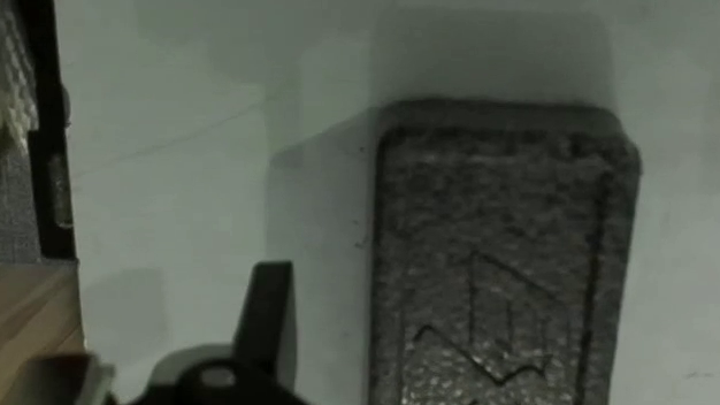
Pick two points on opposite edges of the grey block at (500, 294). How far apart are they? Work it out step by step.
True span: about 4.9 cm
Endpoints: (372, 288), (621, 300)
Span in the image = sqrt((621 - 372)^2 + (300 - 288)^2) = 249 px
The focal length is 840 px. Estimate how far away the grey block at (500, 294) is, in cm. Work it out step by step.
Distance from the camera = focal length * true span / span in the image = 840 * 4.9 / 249 = 16.5 cm
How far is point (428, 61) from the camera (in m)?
0.184
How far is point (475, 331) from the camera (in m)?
0.171
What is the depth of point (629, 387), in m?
0.199
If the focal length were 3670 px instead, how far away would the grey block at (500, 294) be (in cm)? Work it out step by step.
Distance from the camera = focal length * true span / span in the image = 3670 * 4.9 / 249 = 72.2 cm
